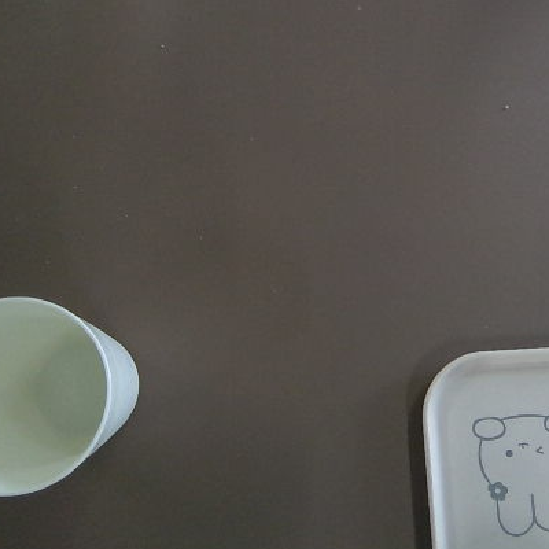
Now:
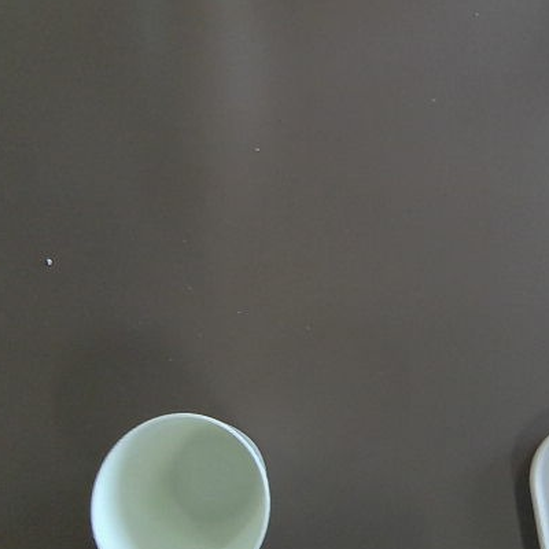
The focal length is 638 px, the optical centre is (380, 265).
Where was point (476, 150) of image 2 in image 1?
[398, 61]
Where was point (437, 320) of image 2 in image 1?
[339, 237]
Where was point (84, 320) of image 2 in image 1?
out of view
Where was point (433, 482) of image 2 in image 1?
[320, 406]
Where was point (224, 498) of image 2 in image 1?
[91, 408]
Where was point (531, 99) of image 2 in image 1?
[463, 12]
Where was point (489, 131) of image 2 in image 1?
[414, 42]
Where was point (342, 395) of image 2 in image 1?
[230, 309]
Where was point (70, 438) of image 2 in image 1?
out of view
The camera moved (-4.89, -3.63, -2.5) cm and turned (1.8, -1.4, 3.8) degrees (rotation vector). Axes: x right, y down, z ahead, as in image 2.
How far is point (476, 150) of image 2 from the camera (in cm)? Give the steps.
Same point in image 1: (398, 61)
Lens distortion: small
Corrected for the turn = (398, 61) rotated by (-1.8, 1.4, -3.8) degrees = (401, 81)
Disparity in x = 401 - 476 = -75 px
Pixels from centre = 401 - 380 = 21 px
Depth = (focal length × move right - pixels from centre × move ahead) / disparity = (638 × (-4.89) - 21 × (-2.5)) / (-75) = (-3119.82 - (-52.5)) / (-75) = -3067.32 / (-75) = 40.9 cm
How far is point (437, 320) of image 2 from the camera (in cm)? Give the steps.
Same point in image 1: (339, 237)
Lens distortion: small
Corrected for the turn = (339, 237) rotated by (-1.8, 1.4, -3.8) degrees = (354, 259)
Disparity in x = 354 - 437 = -83 px
Pixels from centre = 354 - 380 = -26 px
Depth = (focal length × move right - pixels from centre × move ahead) / disparity = (638 × (-4.89) - (-26) × (-2.5)) / (-83) = (-3119.82 - 65) / (-83) = -3184.82 / (-83) = 38.4 cm
